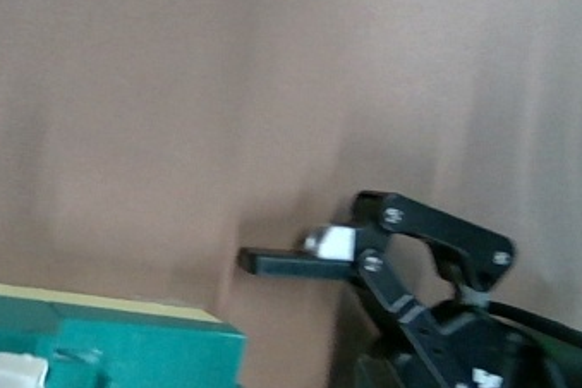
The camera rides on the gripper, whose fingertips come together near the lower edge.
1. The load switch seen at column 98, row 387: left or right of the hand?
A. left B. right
A.
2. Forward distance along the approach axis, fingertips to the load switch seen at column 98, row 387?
21 millimetres.
